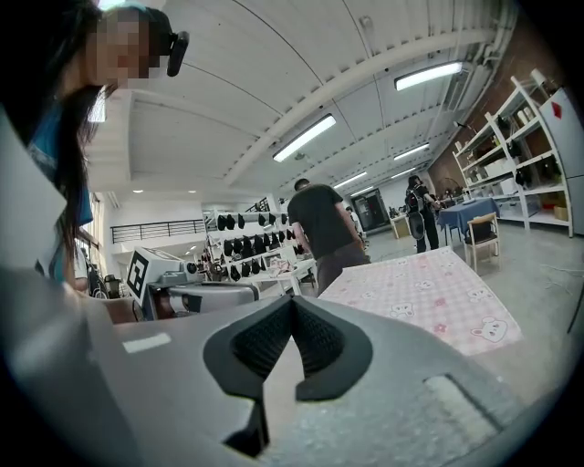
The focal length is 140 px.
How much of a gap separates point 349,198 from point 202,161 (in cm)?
542.1

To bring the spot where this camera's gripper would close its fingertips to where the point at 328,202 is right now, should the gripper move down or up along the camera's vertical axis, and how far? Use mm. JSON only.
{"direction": "up", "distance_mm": 299}

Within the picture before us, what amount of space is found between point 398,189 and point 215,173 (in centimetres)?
625.9

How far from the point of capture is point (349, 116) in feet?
6.596

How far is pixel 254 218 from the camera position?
2812 millimetres

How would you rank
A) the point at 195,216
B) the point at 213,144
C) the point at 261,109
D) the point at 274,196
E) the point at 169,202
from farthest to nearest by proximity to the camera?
the point at 195,216, the point at 169,202, the point at 274,196, the point at 213,144, the point at 261,109

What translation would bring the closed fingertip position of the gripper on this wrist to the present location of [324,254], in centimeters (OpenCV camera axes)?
(26.5, 16.4, 105.0)

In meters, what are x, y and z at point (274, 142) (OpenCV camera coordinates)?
(-0.378, -1.641, 2.341)

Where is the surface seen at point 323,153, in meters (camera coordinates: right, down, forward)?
(0.724, -1.887, 3.136)

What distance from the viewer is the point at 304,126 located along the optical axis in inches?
82.31

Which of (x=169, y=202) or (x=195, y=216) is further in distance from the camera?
(x=195, y=216)

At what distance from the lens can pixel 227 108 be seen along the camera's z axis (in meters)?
1.359

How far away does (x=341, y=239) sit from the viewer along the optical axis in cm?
112.6

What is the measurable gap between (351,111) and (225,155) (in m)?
2.422

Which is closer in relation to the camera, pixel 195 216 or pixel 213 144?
pixel 213 144

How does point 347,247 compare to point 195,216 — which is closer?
point 347,247

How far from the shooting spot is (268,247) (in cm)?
294.2

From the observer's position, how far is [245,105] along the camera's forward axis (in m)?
1.399

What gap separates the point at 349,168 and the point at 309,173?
1597 mm

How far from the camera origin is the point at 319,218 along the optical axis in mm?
1179

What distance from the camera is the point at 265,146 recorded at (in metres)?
2.104

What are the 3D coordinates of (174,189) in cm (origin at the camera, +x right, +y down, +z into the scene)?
(-231.2, -78.2, 212.6)

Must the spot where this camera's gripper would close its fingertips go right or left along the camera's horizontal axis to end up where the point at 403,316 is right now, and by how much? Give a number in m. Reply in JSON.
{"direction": "right", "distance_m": 0.358}

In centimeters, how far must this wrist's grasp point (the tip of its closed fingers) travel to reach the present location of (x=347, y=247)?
110.6

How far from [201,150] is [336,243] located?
8.256 ft

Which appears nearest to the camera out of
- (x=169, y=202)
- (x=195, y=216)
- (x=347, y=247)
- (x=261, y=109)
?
(x=347, y=247)

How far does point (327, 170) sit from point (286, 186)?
141.0cm
